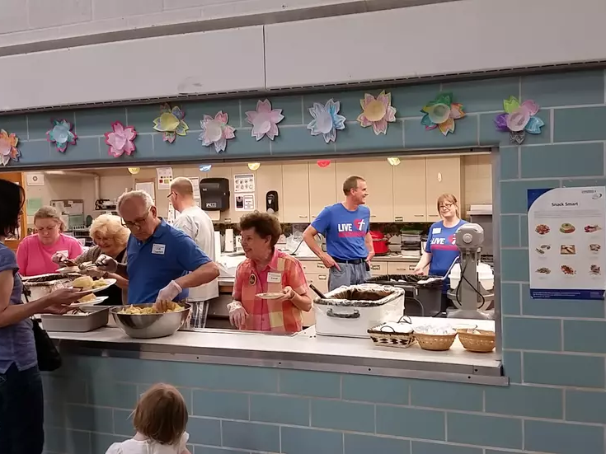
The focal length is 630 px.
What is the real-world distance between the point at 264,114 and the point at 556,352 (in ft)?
5.17

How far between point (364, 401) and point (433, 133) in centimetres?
117

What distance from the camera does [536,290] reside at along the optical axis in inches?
95.5

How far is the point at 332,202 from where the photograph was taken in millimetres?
7465

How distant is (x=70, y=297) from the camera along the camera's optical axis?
2889mm

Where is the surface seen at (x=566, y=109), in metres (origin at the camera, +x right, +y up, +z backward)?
(1.00, 0.45, -2.33)

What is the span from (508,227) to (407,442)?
1003 mm

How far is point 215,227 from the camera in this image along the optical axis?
8085mm

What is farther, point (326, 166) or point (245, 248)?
point (326, 166)

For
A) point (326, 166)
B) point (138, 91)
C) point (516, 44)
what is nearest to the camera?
point (516, 44)

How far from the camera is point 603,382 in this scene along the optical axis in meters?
2.35

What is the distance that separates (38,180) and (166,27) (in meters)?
5.69

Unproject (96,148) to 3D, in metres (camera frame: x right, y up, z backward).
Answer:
(-1.02, 0.39, -3.18)

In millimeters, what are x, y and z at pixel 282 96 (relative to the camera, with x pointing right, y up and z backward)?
(-90, 574, -2790)

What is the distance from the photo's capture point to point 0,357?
286 centimetres

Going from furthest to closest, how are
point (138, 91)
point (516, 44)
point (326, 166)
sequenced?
point (326, 166) → point (138, 91) → point (516, 44)

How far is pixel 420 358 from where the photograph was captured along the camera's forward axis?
262 centimetres

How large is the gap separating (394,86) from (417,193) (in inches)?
183

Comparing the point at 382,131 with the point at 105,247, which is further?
the point at 105,247

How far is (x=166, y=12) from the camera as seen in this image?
117 inches

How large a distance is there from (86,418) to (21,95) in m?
1.65

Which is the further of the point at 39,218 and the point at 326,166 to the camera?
the point at 326,166

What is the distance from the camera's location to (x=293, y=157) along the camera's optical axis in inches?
110
